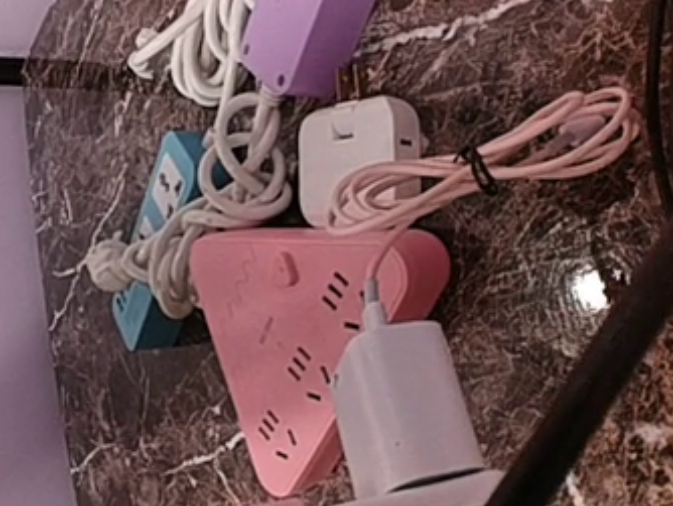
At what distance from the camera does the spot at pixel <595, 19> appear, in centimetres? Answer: 22.0 cm
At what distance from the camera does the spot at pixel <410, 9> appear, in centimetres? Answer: 28.9 cm
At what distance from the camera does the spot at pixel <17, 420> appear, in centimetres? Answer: 70.1 cm
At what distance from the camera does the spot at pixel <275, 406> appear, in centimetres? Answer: 31.5 cm
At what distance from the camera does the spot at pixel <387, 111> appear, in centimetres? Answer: 28.1 cm
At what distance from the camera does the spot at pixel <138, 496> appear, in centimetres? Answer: 54.3 cm
